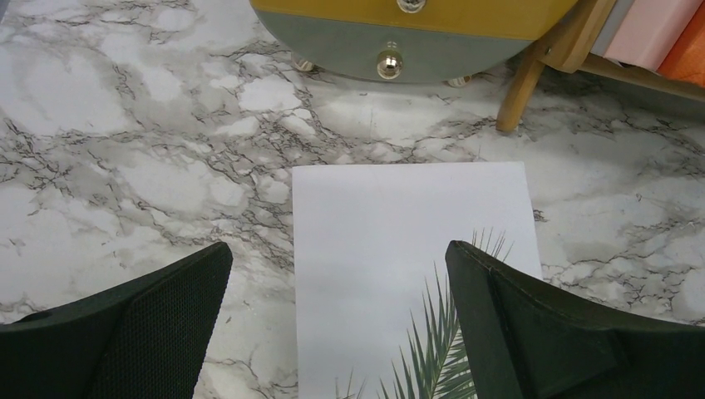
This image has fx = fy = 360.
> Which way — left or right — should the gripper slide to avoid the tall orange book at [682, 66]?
left
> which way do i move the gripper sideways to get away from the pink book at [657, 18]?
left
